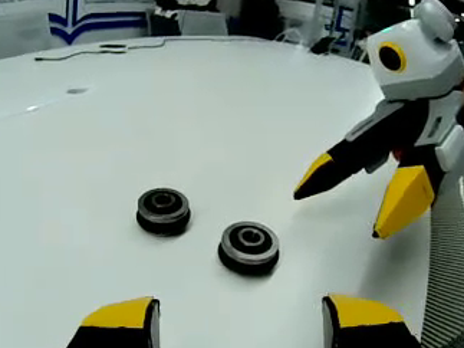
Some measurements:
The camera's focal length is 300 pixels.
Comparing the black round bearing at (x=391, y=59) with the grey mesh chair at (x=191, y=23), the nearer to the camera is the black round bearing.
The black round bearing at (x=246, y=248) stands 2 cm high.
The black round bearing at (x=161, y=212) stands 2 cm high.
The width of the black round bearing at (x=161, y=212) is 4 cm.
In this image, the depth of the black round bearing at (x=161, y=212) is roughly 23 cm.
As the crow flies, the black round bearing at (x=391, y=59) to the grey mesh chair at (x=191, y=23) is 163 cm.
